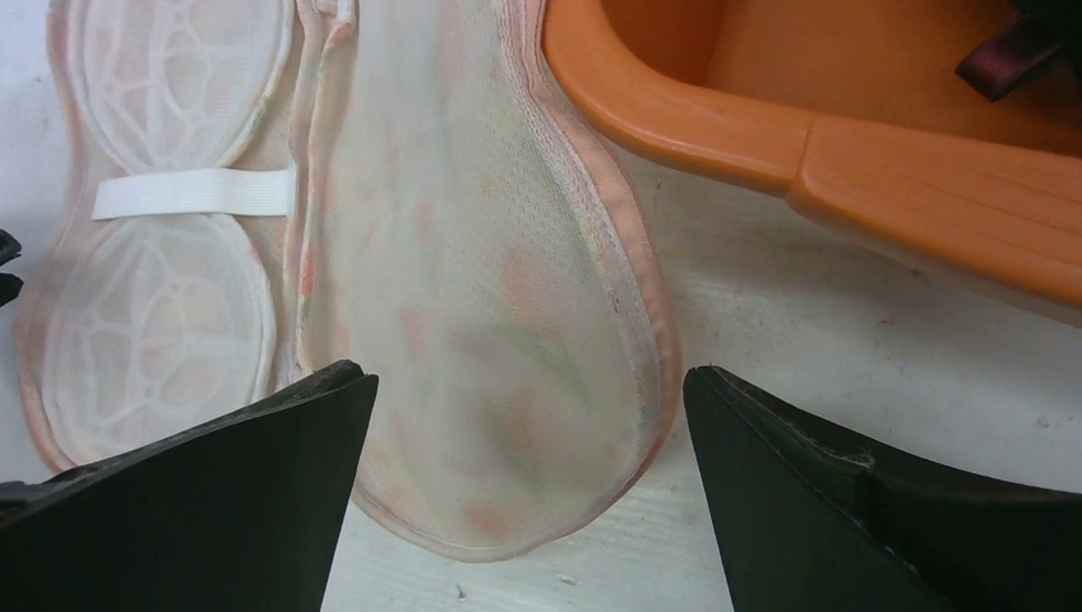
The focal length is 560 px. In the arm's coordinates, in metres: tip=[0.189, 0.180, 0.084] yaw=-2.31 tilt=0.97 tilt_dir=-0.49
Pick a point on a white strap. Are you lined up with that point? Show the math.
White strap: pixel (216, 190)
Where the gripper would land if lowered straight down: (598, 360)
Error right in the image ≈ -0.198 m
Error up in the image ≈ 0.086 m
Image right, in the arm's axes = (cos(yaw), sin(yaw)) = (cos(-2.31), sin(-2.31)) = (-0.674, -0.739)
Image up, in the arm's axes = (-sin(yaw), cos(yaw)) = (0.739, -0.674)
Move = error right × image right + error up × image up = -0.198 × (-0.674, -0.739) + 0.086 × (0.739, -0.674) = (0.197, 0.088) m
Goal = tip + move = (0.189, 0.180) + (0.197, 0.088) = (0.386, 0.268) m
Length of the move = √(0.197² + 0.088²) = 0.216 m
Lined up (within 0.02 m)? 0.216 ≥ 0.02, so no
